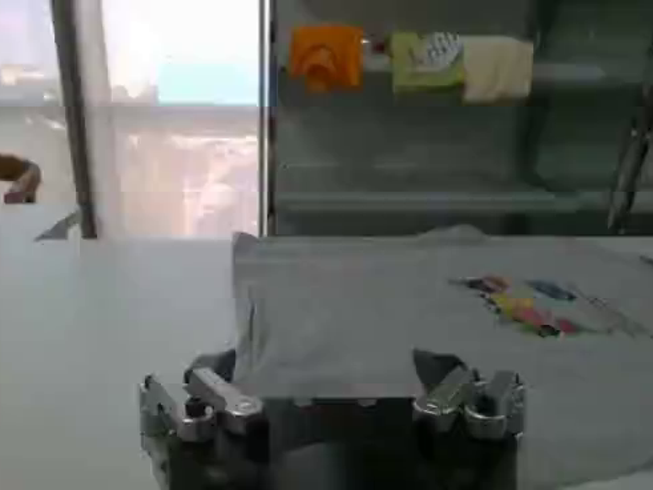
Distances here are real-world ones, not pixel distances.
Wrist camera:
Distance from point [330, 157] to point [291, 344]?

Close to 101.0 cm.

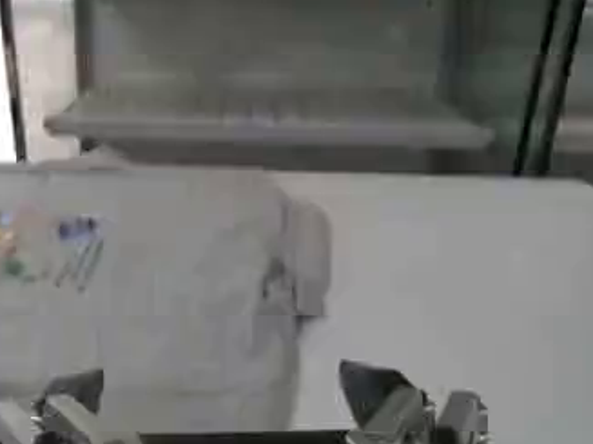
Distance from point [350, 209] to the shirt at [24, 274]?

Close to 31.5 cm.

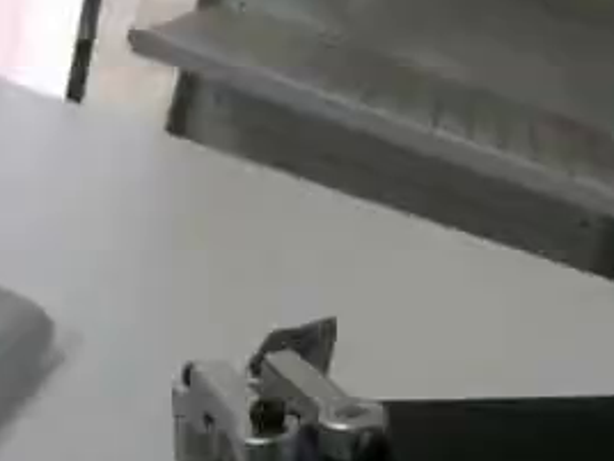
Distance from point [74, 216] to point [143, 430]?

Close to 19.2 cm.

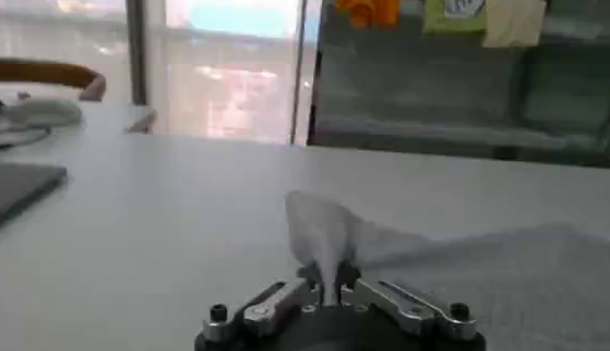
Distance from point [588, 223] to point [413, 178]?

Close to 21.3 cm.

